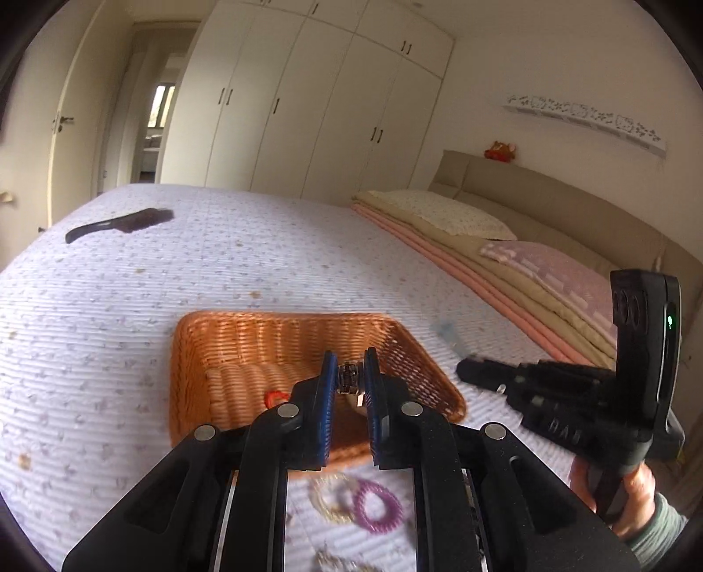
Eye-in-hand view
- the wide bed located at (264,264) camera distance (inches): 21.9
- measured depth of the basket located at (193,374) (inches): 8.5
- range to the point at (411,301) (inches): 24.6
